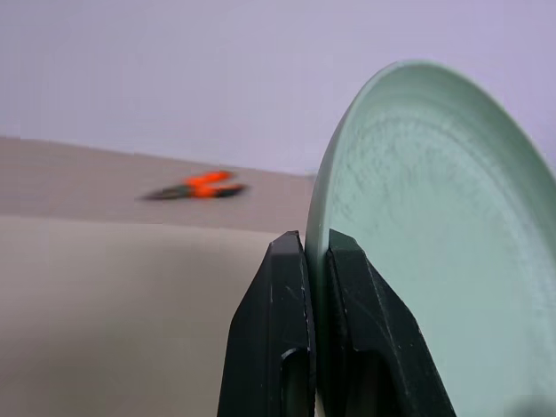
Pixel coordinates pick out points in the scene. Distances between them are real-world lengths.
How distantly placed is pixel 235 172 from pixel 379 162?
477 millimetres

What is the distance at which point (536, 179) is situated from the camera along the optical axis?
0.189 m

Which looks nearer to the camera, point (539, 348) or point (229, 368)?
point (229, 368)

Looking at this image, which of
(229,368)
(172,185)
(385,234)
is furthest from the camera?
(172,185)

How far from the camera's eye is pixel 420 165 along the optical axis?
0.158 meters

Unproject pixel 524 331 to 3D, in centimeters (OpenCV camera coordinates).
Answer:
(12.4, 6.2, 17.5)

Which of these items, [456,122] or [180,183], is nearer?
[456,122]

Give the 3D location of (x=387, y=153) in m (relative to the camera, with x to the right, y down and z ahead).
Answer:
(0.045, -0.023, 0.146)

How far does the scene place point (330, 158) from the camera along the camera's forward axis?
9.5cm

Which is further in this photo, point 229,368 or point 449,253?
point 449,253

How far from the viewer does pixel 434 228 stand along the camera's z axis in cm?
15.4

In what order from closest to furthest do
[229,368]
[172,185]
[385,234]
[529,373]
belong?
[229,368] < [385,234] < [529,373] < [172,185]

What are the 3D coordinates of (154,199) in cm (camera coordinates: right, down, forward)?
(-16.1, -1.2, 46.0)

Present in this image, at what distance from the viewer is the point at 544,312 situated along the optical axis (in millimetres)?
185

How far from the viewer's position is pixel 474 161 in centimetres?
18.5

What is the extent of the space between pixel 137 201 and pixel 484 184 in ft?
1.272

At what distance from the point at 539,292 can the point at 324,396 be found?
0.177 metres

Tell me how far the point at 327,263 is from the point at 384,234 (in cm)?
6.3

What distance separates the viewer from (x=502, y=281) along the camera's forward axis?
17.7cm

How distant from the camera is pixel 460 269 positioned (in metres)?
0.158

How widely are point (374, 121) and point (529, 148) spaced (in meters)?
0.104

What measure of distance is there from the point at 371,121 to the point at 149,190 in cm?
39.6

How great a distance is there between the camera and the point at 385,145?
0.146 metres
